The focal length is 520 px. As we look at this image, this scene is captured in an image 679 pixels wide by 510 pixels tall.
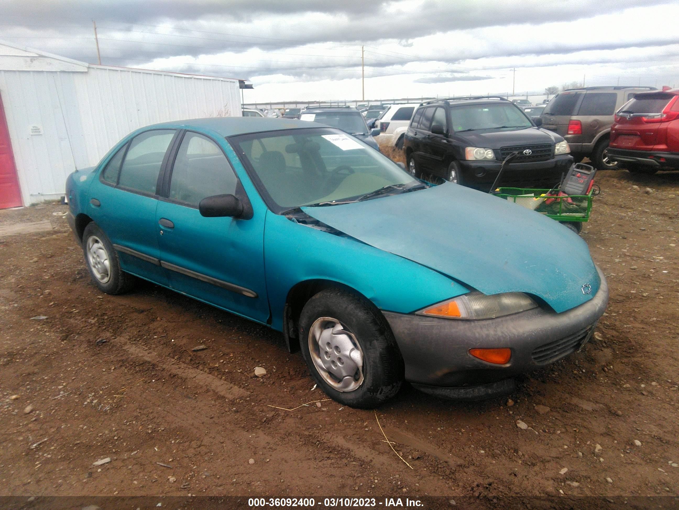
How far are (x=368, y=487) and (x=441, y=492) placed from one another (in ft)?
1.11

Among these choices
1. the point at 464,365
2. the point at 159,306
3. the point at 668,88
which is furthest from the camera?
the point at 668,88

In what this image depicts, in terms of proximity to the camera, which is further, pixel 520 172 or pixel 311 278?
pixel 520 172

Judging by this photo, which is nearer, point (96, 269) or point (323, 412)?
point (323, 412)

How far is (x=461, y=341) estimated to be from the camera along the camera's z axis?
2568 mm

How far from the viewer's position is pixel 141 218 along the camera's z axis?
13.8 feet

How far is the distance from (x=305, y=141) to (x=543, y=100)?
135 feet

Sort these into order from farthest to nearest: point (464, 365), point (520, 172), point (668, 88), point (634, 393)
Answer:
point (668, 88)
point (520, 172)
point (634, 393)
point (464, 365)

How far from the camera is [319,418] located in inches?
118

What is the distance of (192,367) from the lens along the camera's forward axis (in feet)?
12.1

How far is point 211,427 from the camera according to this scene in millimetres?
2975

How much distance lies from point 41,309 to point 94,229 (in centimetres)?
88

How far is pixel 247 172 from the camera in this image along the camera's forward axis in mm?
3525

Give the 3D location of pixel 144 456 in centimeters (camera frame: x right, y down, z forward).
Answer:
(-103, 106, 275)

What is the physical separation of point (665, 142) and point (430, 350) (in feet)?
28.3

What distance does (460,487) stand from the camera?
8.01 ft

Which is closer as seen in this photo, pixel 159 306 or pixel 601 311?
pixel 601 311

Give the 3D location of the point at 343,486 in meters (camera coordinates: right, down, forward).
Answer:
(0.02, 1.10, 2.48)

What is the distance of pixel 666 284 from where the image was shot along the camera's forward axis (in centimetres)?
485

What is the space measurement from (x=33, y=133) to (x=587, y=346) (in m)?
10.8

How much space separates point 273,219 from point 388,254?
0.86m

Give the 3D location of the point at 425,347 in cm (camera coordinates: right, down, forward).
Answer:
(44, 47, 263)

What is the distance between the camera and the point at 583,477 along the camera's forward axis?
8.11ft
